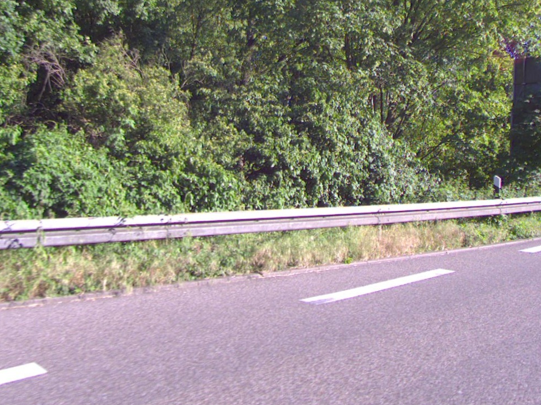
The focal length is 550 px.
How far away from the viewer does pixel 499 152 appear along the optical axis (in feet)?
59.9

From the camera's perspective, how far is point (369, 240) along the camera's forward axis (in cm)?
901

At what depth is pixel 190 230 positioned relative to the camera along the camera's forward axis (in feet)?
23.6

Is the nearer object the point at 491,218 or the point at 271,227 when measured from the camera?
the point at 271,227

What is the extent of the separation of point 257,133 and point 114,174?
4.91m

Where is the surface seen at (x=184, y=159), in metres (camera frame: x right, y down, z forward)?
(-1.59, -0.76, 9.94)

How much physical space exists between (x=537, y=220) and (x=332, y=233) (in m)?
6.68

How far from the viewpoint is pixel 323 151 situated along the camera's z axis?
12.4 m

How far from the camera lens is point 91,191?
813cm

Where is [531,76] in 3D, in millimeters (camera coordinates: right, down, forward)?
(8228, -3892, 18193)

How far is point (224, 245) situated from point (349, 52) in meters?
15.0

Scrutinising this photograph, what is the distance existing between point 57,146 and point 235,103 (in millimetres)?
5307

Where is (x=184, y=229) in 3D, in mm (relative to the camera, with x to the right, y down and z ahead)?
(-1147, 342, 7226)

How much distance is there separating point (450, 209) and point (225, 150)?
442 centimetres

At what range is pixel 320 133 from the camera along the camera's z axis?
12307 millimetres

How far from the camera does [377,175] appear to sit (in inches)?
519

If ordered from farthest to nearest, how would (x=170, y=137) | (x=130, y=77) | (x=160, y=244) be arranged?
(x=130, y=77) > (x=170, y=137) > (x=160, y=244)

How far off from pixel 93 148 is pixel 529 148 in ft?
43.1

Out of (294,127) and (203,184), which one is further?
(294,127)

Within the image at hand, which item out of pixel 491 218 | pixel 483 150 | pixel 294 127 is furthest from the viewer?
pixel 483 150

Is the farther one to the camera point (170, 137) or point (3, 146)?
point (170, 137)

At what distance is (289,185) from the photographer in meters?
11.1

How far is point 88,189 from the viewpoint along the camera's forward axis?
26.6 feet
